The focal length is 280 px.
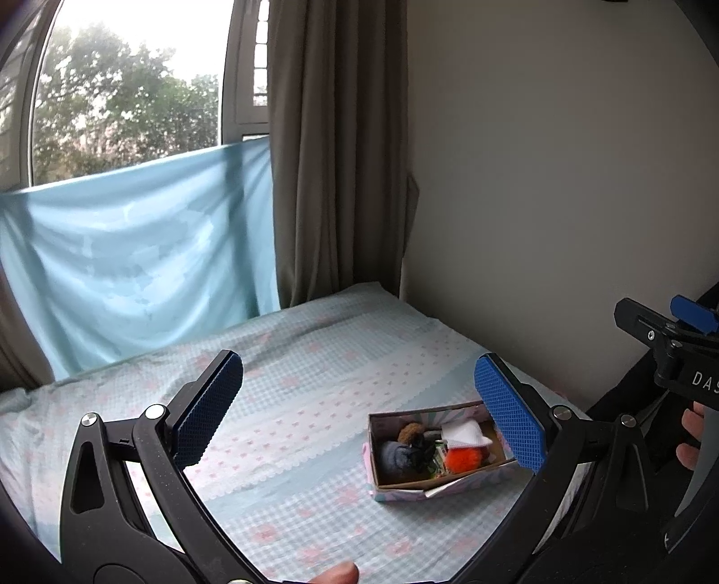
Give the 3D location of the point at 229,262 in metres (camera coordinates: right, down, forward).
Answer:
(-0.524, -0.057, 1.029)

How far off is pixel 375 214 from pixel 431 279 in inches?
14.21

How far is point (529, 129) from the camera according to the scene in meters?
0.641

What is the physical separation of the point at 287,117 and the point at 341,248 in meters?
0.564

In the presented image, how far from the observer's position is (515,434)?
0.240ft

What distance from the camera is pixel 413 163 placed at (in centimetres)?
106.8

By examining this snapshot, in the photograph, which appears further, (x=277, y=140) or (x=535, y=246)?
(x=277, y=140)

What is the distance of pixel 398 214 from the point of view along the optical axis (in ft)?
3.742

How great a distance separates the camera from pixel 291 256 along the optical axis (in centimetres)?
99.5

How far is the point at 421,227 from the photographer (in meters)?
1.126

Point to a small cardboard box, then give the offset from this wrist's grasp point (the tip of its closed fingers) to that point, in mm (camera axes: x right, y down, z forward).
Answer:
(449, 485), offset (160, 337, 239)

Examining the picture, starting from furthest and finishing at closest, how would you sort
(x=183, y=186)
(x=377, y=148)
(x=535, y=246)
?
1. (x=377, y=148)
2. (x=183, y=186)
3. (x=535, y=246)

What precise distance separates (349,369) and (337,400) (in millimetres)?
117

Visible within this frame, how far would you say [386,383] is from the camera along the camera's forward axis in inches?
28.26

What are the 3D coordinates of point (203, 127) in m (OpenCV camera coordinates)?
(-0.578, -0.553, 0.796)

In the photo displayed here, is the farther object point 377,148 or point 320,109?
point 377,148

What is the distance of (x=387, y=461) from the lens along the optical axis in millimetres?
448

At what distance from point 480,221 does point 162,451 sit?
3.262 ft
